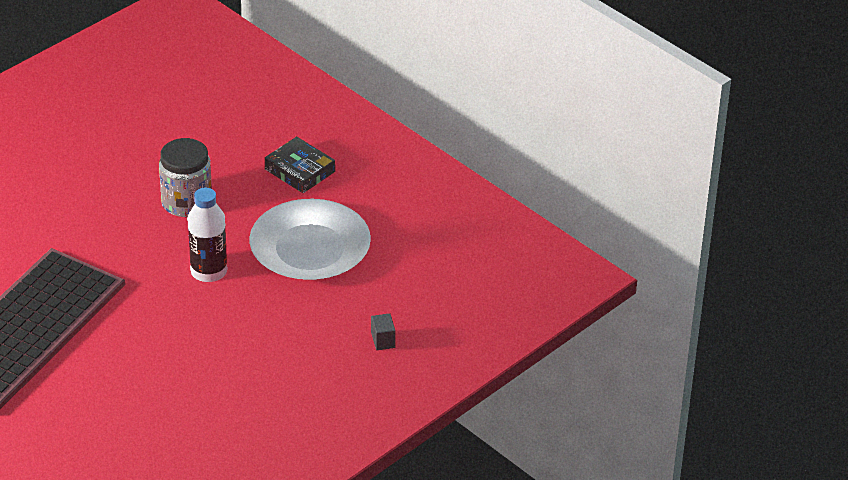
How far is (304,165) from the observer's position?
12.230 feet

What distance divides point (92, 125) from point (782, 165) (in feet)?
5.408

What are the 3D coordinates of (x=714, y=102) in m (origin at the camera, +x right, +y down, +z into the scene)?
(0.406, -0.192, 3.491)

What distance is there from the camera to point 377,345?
3466mm

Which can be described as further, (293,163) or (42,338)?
(293,163)

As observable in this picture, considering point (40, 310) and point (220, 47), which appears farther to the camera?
point (220, 47)

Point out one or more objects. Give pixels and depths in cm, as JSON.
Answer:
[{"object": "plate", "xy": [310, 239], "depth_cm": 363.7}, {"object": "bottle", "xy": [207, 237], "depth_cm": 351.4}]

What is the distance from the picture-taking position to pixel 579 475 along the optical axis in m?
4.194

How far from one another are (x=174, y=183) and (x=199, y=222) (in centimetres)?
14.3

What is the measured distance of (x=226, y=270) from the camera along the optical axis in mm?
3584

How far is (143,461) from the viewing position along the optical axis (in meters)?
3.310

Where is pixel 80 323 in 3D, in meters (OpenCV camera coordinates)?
(-0.479, 0.116, 3.485)

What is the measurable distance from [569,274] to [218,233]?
0.508 m

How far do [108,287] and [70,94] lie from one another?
0.464 m

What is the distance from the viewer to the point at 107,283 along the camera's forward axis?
3.540 meters

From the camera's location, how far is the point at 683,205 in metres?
3.650

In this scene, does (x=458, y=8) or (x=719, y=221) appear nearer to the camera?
(x=458, y=8)

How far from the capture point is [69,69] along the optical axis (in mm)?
3929
